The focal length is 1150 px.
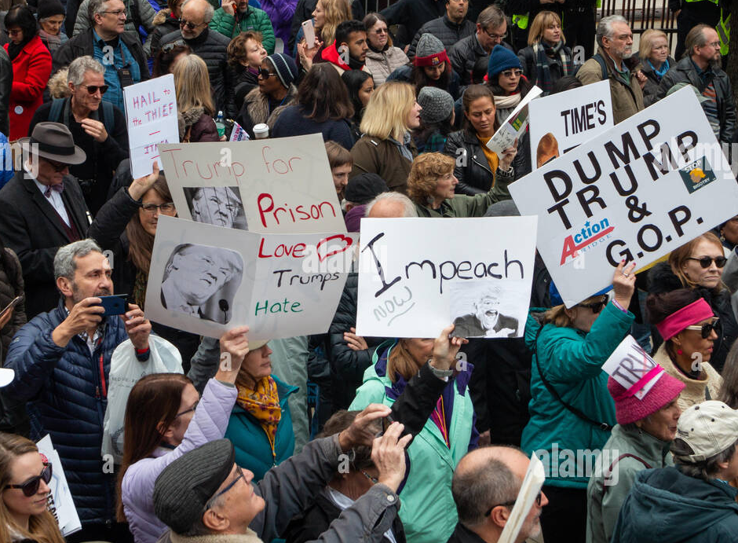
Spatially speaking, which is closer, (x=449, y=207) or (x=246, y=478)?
(x=246, y=478)

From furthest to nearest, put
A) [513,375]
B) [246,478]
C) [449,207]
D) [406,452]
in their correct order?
[449,207], [513,375], [406,452], [246,478]

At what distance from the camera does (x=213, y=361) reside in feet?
16.4

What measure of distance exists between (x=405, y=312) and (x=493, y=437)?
5.37 ft

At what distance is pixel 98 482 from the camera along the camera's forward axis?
17.2 feet

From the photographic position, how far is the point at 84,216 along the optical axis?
7.05 metres

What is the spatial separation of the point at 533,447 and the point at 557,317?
2.02 feet

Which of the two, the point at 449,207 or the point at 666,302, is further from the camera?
the point at 449,207

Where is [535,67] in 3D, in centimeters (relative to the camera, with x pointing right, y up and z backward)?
(160, 196, -1111)

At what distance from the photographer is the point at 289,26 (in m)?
13.3

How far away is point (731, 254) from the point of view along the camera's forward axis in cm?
640

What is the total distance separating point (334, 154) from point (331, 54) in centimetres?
357

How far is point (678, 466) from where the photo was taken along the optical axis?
419 centimetres

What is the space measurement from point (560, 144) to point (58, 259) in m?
3.38

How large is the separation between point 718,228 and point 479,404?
1951 millimetres

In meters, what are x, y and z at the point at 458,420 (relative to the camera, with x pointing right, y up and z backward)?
(0.38, -0.63, -4.88)

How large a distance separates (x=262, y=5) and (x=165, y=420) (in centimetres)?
978

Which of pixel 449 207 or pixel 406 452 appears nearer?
pixel 406 452

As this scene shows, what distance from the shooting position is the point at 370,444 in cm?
418

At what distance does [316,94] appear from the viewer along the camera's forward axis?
27.8 feet

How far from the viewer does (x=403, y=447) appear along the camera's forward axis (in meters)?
4.01

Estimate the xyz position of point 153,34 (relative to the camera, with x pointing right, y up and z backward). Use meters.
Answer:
(-2.14, 2.35, -11.40)

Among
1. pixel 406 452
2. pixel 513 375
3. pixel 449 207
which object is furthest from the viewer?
pixel 449 207
